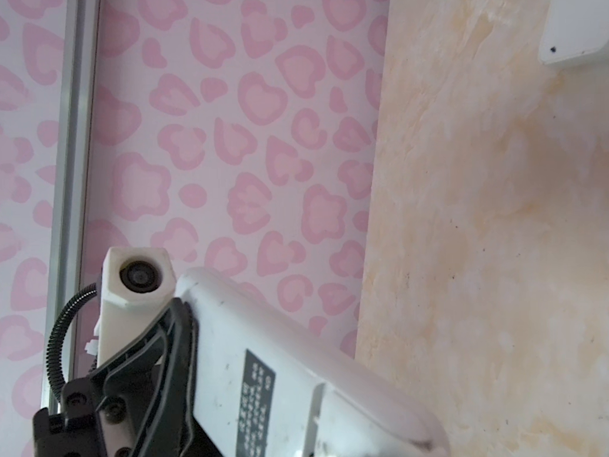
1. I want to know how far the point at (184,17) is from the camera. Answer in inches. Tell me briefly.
The point at (184,17) is at a depth of 25.5 inches.
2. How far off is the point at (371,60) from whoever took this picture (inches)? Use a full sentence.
The point at (371,60) appears at a camera distance of 26.8 inches.
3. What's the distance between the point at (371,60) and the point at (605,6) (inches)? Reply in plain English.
Straight-line distance, the point at (371,60) to the point at (605,6): 20.5 inches.
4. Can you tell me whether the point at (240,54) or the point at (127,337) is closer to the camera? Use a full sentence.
From the camera's viewpoint, the closer of the point at (240,54) and the point at (127,337) is the point at (127,337).
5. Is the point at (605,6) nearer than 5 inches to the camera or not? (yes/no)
no
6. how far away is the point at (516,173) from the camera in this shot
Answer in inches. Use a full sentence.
The range from the camera to the point at (516,173) is 10.1 inches.
